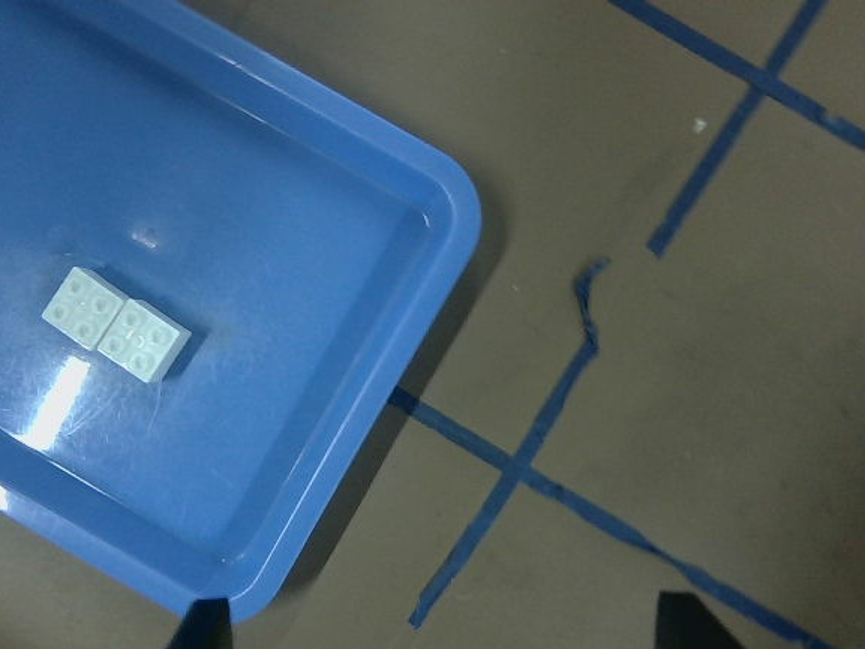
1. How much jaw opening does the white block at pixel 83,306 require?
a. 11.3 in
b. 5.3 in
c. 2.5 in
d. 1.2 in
d.
